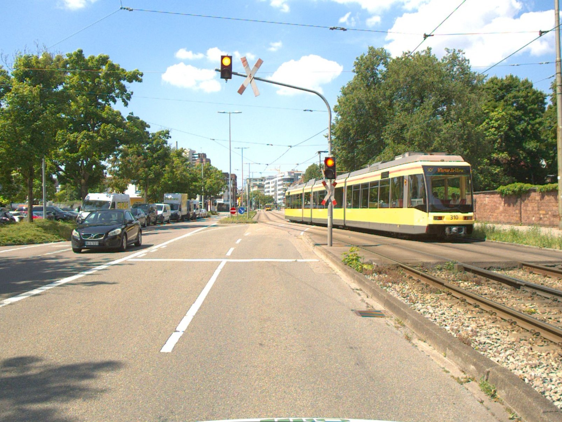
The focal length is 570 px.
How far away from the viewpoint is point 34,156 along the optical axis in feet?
94.9

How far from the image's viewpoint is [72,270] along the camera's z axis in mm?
13608

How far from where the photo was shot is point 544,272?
1317 cm

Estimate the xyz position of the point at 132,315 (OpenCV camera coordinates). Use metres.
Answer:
(-2.10, 1.42, 8.02)

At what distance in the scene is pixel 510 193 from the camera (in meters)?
32.7

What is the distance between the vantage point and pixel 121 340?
21.2 ft

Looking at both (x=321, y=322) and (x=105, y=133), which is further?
(x=105, y=133)

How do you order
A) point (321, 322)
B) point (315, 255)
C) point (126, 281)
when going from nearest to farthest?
point (321, 322), point (126, 281), point (315, 255)

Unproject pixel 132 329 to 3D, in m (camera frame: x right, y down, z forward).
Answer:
(-1.83, 1.39, 7.01)

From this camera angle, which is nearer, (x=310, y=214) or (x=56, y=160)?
(x=56, y=160)

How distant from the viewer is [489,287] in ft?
35.9

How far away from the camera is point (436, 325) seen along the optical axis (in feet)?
22.5

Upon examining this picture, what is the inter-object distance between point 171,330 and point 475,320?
13.4ft

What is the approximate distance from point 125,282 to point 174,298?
2231mm

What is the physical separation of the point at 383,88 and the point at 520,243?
45.0 m

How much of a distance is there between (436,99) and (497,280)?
49.5 metres

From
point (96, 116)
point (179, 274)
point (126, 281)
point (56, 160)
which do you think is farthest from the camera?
point (96, 116)

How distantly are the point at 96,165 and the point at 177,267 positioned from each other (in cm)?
2695

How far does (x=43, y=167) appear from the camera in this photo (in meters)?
35.2

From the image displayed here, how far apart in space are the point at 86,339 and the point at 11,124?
2440cm

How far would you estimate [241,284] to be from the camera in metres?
11.5

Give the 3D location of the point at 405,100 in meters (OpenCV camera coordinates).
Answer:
(13.14, -11.06, 59.93)

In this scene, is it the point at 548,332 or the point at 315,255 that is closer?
the point at 548,332
